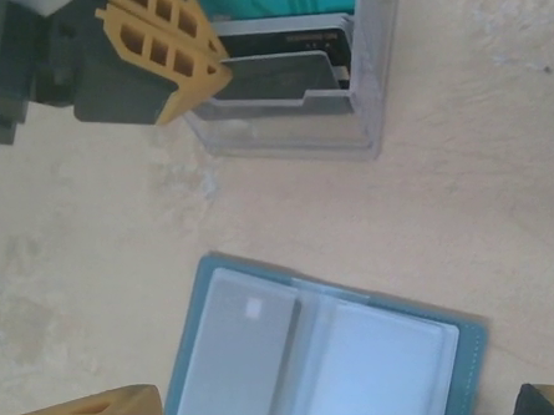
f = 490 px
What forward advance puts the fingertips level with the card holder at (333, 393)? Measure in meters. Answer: Along the tool axis, the card holder at (333, 393) sits beyond the tool tip by 0.111 m.
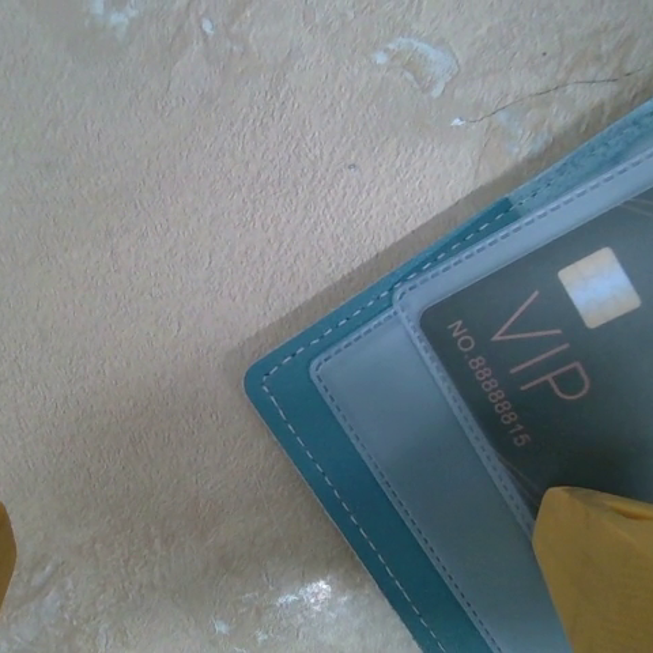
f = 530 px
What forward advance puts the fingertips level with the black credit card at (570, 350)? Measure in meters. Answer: Along the tool axis, the black credit card at (570, 350) sits beyond the tool tip by 0.008 m.
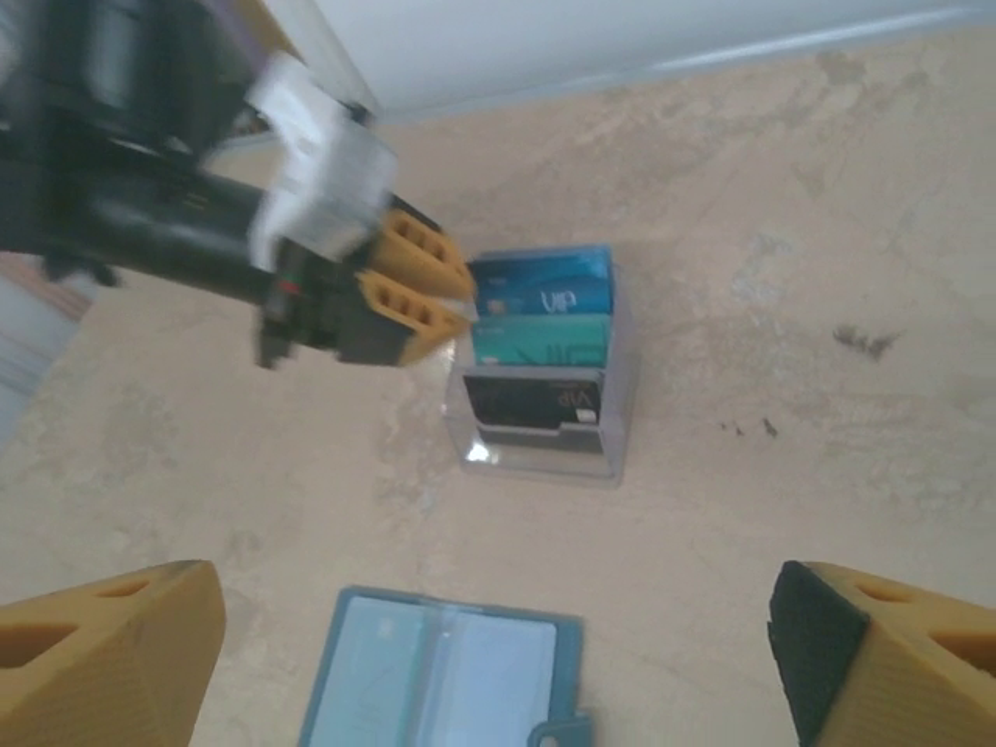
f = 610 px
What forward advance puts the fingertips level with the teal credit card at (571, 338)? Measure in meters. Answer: Along the tool axis, the teal credit card at (571, 338) sits beyond the tool tip by 0.264 m.
